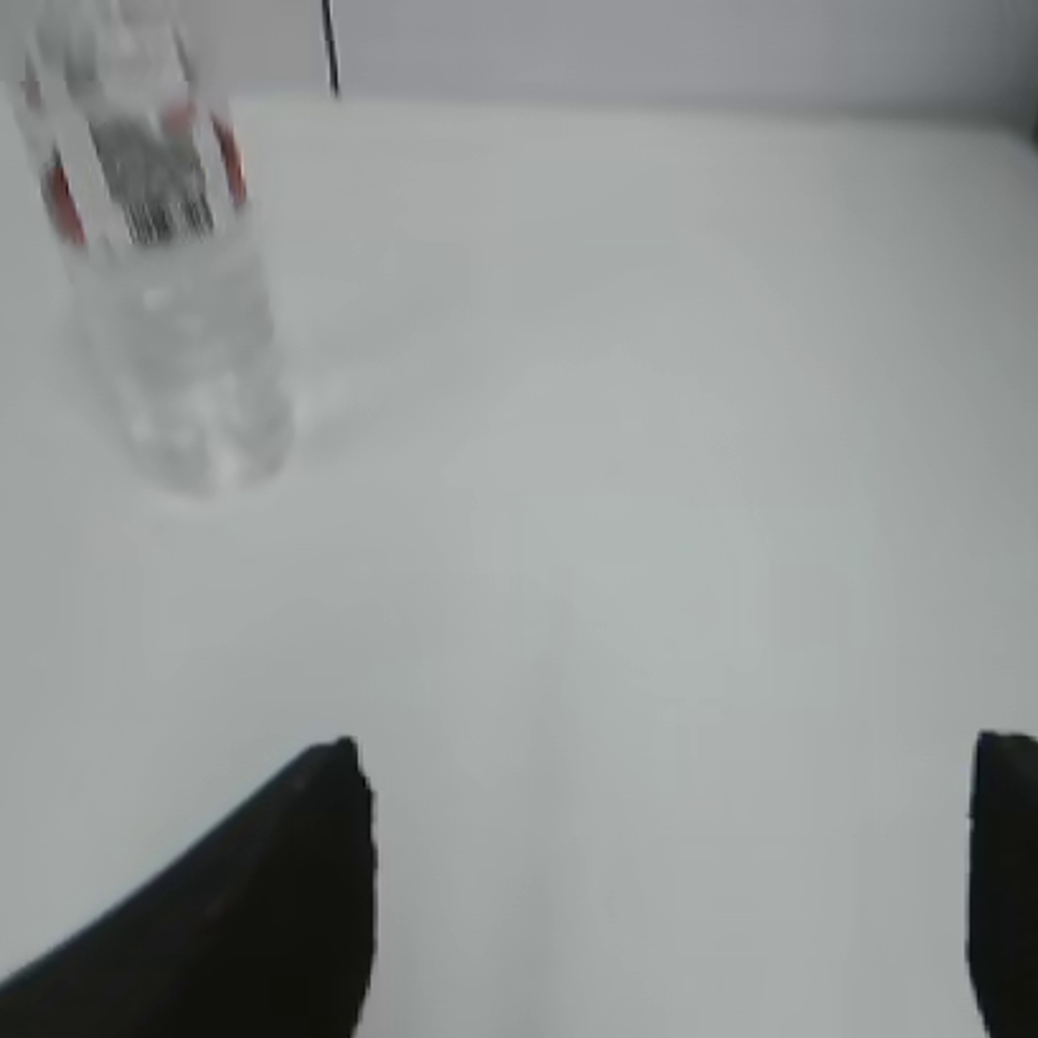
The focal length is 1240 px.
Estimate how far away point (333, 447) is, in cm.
48.8
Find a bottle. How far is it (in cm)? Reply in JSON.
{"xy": [125, 120], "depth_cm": 36.7}
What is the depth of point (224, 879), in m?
0.092
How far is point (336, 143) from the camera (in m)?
0.624
